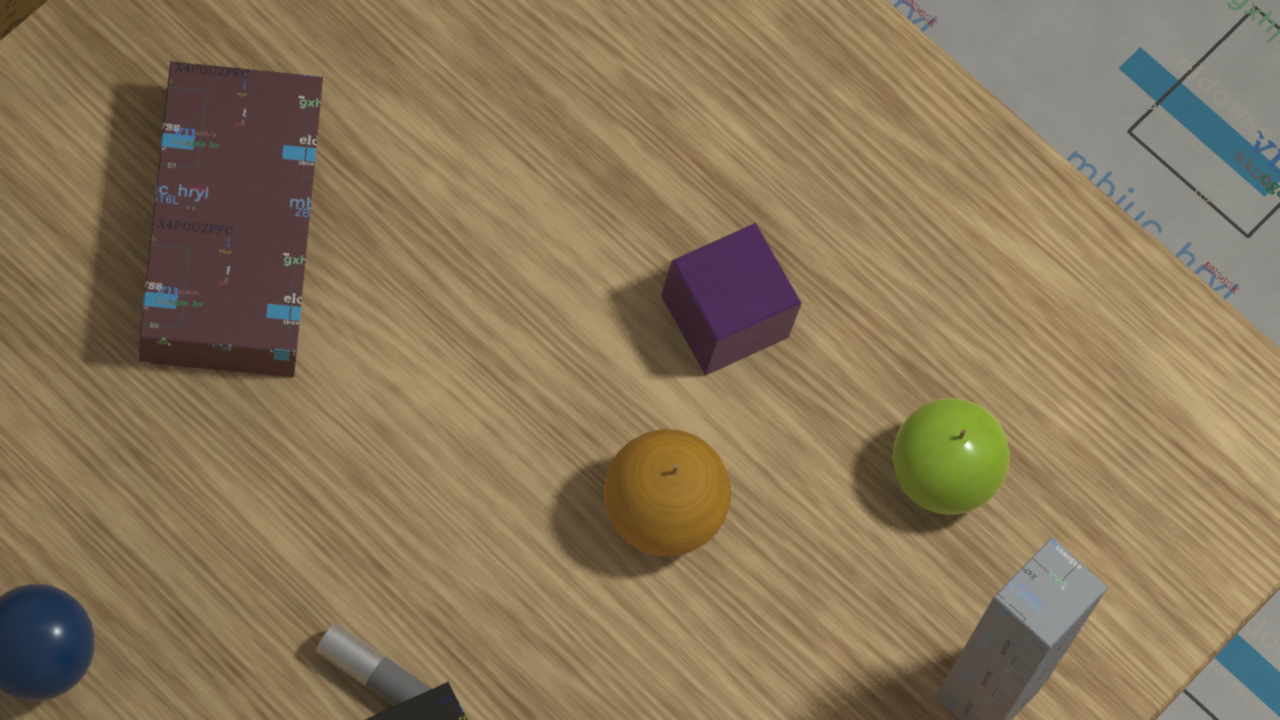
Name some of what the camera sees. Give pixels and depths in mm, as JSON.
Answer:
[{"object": "box", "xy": [231, 220], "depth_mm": 2578}, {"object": "block", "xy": [730, 298], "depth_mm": 2577}]

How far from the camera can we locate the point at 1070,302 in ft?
8.742

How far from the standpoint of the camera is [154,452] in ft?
8.407

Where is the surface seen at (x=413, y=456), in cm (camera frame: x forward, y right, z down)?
(257.9, -13.4, 5.7)

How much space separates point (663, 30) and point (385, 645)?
439 mm

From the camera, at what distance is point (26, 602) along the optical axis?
2.453m

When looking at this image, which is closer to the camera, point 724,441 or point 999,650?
point 999,650

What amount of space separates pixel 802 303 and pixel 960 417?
0.461 feet

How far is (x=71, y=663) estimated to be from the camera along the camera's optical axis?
2.455 meters

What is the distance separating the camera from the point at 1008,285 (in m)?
2.664

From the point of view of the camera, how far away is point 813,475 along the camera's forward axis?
2603 mm

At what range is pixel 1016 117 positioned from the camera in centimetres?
270.8

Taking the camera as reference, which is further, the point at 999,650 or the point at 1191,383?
the point at 1191,383

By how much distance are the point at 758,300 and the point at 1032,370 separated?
186 mm

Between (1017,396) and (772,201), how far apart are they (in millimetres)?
192

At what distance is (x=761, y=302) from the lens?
8.460 feet

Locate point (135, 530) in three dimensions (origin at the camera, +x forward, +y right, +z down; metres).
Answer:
(2.543, -0.295, 0.100)
